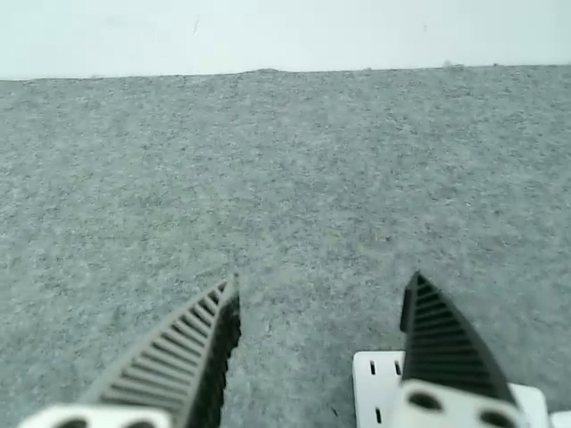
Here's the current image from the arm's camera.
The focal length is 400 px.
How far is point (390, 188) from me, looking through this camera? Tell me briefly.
0.280 metres, roughly.
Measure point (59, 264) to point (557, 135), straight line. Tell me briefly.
Just about 0.365 metres.
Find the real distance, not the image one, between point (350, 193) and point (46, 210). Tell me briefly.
Around 0.221 metres, point to point.
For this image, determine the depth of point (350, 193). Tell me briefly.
0.280 metres from the camera.
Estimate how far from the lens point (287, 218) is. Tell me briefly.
Somewhere near 0.271 metres.
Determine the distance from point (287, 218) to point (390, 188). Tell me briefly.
approx 0.075 metres
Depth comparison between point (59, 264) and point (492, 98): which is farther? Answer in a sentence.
Point (492, 98) is farther.
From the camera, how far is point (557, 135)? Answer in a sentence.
I'd estimate 0.301 metres.
